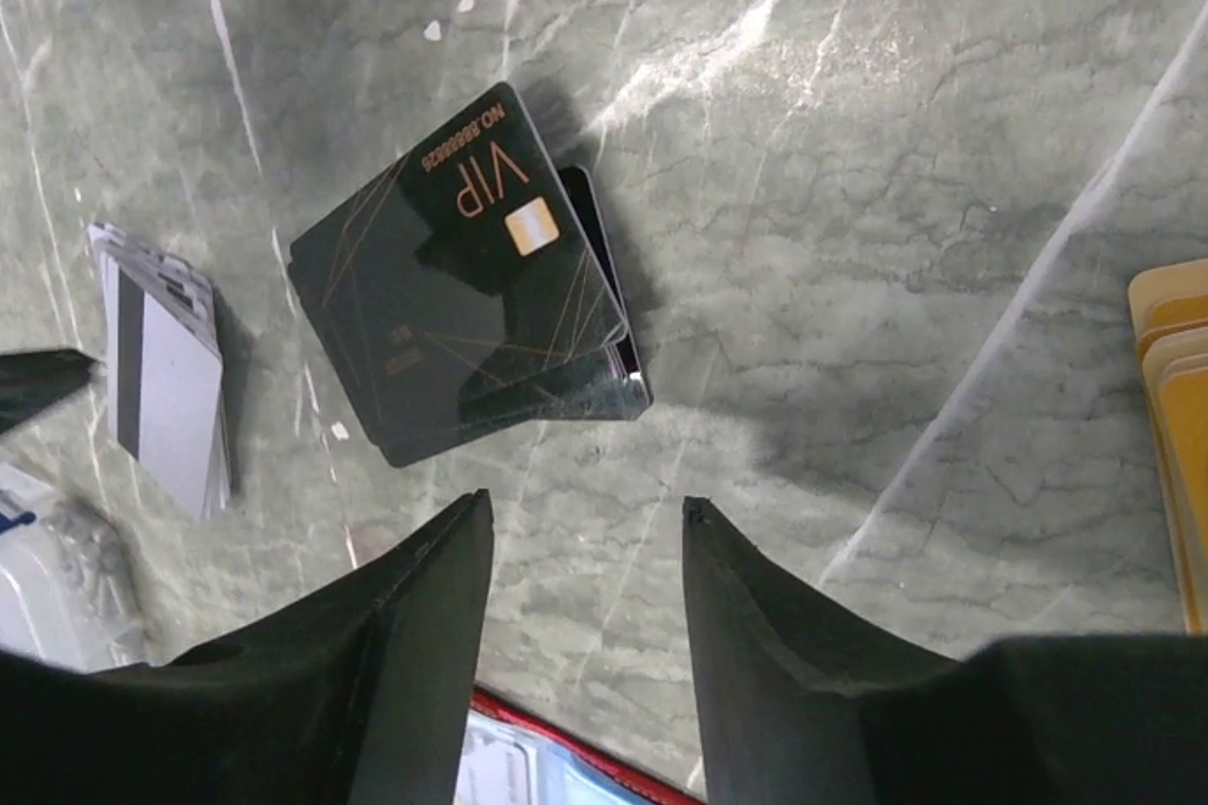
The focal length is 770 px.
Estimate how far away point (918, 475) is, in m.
0.143
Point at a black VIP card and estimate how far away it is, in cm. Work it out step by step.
Position in the image: (445, 273)
Opposite edges: (392, 165), (503, 387)
Size in the image = sqrt((503 - 392)**2 + (387 - 165)**2) = 248 px
Actual size ~ 5.4 cm
Depth = focal length * actual size / size in the image = 770 * 5.4 / 248 = 16.8 cm
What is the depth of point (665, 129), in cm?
14.1
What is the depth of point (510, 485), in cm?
20.2
